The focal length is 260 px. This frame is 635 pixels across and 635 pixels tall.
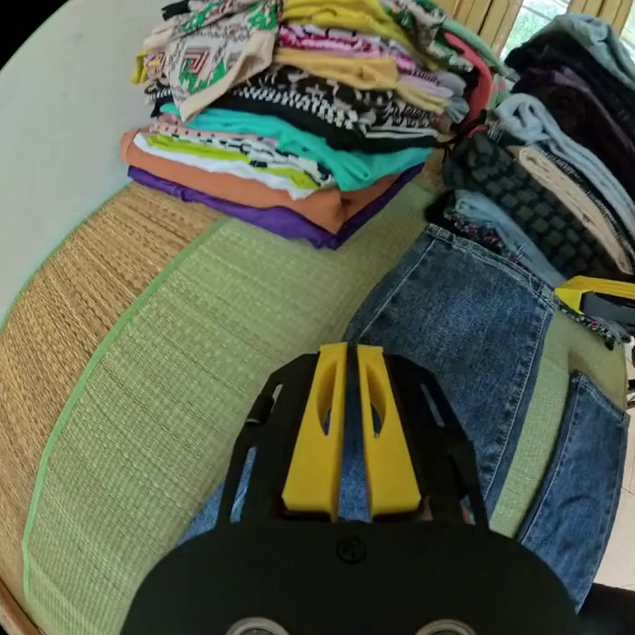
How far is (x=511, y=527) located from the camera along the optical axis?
0.179 meters

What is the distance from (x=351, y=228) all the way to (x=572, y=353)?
0.445m

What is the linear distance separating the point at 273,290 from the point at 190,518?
0.287 meters

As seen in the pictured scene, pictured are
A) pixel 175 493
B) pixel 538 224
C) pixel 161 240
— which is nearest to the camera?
pixel 175 493

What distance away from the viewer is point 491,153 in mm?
267

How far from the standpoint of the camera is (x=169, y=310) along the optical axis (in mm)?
316

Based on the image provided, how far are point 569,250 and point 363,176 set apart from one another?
329 mm

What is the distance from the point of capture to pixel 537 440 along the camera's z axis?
23.4 cm

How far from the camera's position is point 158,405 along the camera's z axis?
25.4 centimetres

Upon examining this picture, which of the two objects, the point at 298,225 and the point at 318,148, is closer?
the point at 318,148

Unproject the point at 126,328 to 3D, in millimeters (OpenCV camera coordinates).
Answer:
(-261, 5, 299)

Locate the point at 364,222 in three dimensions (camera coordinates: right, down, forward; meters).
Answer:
(0.075, -0.159, 0.410)

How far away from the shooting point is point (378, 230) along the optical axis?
0.407 metres

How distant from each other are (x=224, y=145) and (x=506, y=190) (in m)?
0.408

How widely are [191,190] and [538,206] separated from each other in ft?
1.840

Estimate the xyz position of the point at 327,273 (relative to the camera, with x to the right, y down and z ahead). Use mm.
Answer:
(13, -61, 355)

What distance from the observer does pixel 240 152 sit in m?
0.317

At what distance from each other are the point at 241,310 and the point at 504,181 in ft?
1.331

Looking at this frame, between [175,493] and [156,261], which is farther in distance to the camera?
[156,261]

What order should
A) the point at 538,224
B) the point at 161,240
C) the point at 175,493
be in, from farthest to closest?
the point at 161,240 → the point at 538,224 → the point at 175,493

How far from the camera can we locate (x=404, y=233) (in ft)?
1.342

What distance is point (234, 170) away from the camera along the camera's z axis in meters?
0.327
